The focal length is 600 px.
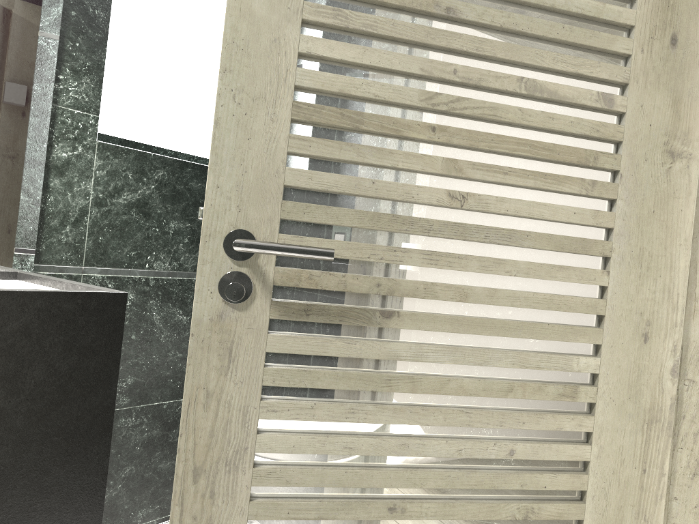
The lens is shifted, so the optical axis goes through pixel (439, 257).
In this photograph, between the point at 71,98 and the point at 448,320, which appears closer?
the point at 448,320

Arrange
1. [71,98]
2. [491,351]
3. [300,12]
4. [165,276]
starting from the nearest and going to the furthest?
[300,12] < [491,351] < [71,98] < [165,276]

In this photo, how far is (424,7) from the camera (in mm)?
1228

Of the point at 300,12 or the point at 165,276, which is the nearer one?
the point at 300,12

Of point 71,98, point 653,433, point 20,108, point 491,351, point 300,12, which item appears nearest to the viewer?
point 300,12

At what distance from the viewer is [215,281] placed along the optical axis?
1.14m

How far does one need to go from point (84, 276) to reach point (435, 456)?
1639 millimetres

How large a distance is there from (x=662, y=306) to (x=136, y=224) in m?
1.97

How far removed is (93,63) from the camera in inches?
84.9

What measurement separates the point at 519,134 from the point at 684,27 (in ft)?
1.56

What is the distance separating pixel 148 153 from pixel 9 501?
134 cm

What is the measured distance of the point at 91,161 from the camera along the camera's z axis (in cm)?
218

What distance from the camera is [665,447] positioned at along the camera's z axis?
1.38 m

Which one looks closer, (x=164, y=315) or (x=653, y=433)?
(x=653, y=433)

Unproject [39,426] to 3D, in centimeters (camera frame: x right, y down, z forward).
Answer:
(-103, 44, 153)

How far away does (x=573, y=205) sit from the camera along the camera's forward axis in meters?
1.34

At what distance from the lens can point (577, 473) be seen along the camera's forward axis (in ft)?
4.39

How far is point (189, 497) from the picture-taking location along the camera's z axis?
113 cm

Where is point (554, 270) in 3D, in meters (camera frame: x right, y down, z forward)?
(0.25, 0.03, 1.31)

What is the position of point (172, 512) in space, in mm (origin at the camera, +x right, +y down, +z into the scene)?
(-504, 481, 1126)

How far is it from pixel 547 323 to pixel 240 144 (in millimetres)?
738

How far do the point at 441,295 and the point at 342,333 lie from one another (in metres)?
0.22

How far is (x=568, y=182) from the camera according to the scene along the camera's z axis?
1.31 meters
